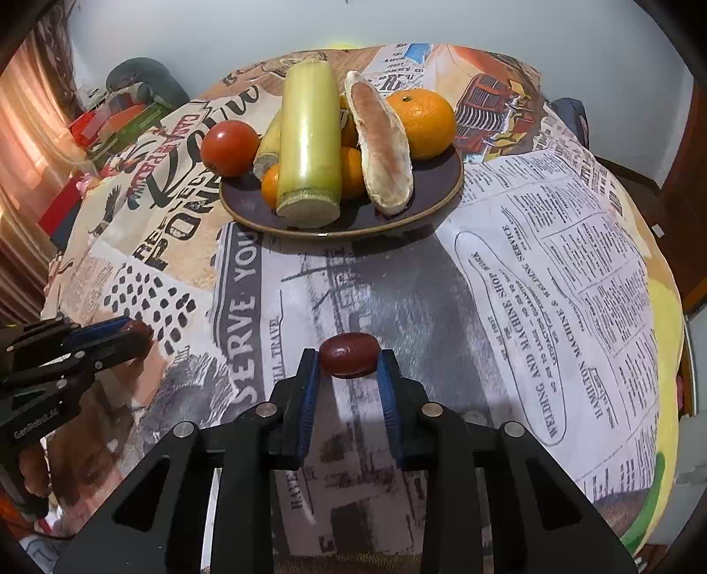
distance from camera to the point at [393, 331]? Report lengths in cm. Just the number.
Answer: 13.0
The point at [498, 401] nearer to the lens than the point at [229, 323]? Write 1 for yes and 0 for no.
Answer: 1
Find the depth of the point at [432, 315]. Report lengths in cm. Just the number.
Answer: 13.1
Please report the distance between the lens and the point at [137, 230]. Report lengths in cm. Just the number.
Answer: 22.6
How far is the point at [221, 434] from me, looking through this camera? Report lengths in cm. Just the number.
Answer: 6.8
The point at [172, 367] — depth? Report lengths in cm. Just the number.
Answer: 13.1
